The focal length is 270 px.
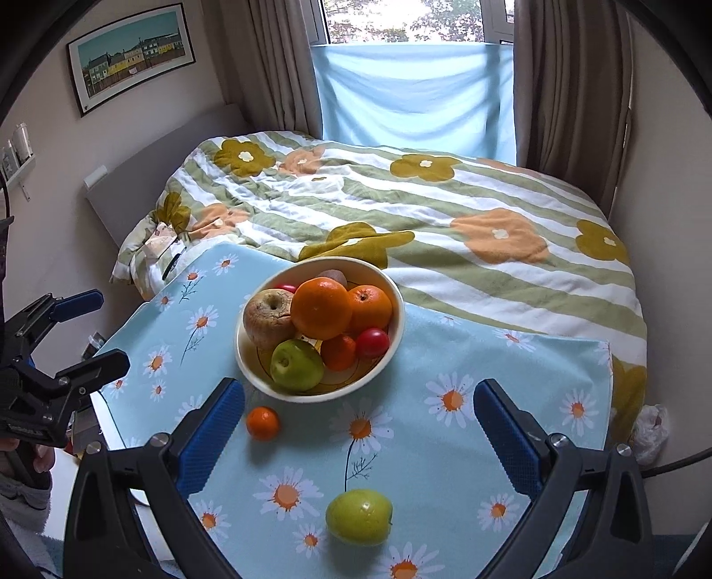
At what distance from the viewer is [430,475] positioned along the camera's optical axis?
20.9 cm

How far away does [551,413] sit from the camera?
0.715ft

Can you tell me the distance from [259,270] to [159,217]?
0.992m

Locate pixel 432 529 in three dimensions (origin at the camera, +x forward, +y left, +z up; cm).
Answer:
(17.4, -6.7, -19.8)

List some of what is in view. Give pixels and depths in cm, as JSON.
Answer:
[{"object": "green apple", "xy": [358, 516], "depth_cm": 15.6}, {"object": "small mandarin", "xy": [262, 422], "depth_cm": 23.4}, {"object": "red tomato", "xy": [372, 343], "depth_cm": 26.6}, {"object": "cream bowl", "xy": [382, 363], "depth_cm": 25.3}]

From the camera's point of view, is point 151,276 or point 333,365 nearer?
point 333,365

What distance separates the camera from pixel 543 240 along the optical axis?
0.623 m

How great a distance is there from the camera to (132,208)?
925 mm

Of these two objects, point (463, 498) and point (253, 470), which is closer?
point (463, 498)

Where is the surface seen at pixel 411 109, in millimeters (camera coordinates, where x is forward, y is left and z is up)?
(1158, -288, 1033)

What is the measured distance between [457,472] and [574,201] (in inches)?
42.19

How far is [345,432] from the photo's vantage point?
0.817 ft

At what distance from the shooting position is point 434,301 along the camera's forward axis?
0.564 m

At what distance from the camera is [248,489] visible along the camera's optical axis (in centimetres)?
21.5

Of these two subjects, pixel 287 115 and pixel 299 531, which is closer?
pixel 299 531

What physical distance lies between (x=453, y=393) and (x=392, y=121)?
58.39 inches

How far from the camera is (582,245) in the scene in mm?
593

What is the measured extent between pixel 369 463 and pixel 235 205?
1090 mm
